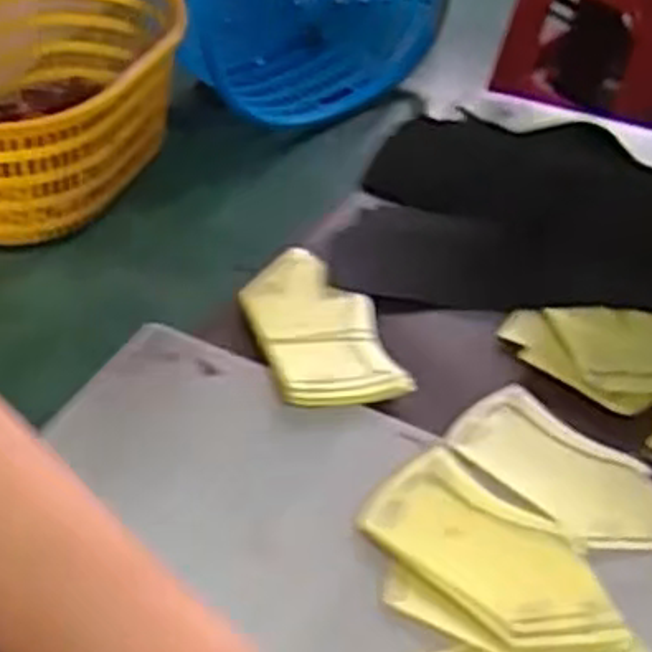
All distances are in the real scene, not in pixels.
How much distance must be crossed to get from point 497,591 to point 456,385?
0.169m

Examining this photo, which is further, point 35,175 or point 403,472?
point 35,175

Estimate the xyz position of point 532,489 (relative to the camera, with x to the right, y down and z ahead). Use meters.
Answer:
(0.120, 0.095, 0.610)

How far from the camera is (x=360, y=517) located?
58.5 cm

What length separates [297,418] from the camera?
64.2 cm

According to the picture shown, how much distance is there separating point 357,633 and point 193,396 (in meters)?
0.190

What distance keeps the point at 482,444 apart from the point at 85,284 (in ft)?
4.272

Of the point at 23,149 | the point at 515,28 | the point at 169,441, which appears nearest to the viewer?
the point at 169,441

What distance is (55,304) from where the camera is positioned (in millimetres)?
1786

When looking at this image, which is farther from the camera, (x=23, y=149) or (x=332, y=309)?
(x=23, y=149)

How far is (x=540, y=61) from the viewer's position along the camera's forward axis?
2.161 m

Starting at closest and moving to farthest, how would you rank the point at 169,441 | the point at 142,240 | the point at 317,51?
the point at 169,441 < the point at 142,240 < the point at 317,51

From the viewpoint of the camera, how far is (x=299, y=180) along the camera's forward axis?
1.986 m

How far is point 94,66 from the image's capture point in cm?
215.6

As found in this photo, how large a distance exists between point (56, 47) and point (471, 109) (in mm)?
1419

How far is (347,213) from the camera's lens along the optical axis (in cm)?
79.9

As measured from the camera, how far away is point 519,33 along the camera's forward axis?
6.872 feet

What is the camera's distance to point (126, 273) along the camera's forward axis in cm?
183.6

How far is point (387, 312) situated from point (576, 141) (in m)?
0.217

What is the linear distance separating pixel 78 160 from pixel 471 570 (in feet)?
4.555

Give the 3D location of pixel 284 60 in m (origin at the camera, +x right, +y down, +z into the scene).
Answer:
(-0.090, -0.571, 2.275)

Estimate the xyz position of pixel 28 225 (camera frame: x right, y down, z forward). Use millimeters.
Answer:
(-530, -180, 1854)

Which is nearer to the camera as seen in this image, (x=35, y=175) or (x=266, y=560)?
(x=266, y=560)
